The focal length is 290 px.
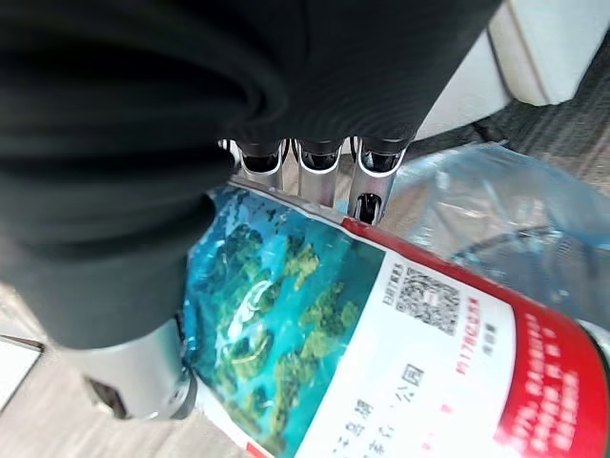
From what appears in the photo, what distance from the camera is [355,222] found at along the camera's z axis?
9.5 centimetres

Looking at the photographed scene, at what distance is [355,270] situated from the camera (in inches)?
3.18

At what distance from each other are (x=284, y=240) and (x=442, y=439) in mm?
62

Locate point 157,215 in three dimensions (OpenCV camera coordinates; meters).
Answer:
(-0.025, -0.004, 0.051)

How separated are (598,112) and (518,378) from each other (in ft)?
1.78

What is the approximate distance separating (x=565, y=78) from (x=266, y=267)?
508 millimetres

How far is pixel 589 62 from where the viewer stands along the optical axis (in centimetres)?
40.8

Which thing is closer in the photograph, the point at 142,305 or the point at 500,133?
the point at 142,305

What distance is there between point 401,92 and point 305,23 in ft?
0.09

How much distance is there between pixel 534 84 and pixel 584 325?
1.245 feet

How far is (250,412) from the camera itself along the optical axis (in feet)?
0.24

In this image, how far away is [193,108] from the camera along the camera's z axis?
45 millimetres

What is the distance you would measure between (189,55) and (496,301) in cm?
9.2

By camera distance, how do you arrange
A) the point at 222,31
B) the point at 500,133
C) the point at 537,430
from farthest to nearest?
the point at 500,133, the point at 537,430, the point at 222,31

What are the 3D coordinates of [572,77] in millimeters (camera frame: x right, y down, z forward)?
(370, -218, 375)

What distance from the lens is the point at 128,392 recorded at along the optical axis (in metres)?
0.07

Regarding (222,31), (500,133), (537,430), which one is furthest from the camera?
(500,133)

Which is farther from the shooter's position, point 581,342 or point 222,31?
point 581,342

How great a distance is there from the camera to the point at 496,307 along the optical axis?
0.08 metres

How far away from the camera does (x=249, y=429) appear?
0.245 ft

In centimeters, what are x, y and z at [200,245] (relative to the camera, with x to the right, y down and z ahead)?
(-3.0, 0.2, 8.9)

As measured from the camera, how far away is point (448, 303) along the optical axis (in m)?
0.08
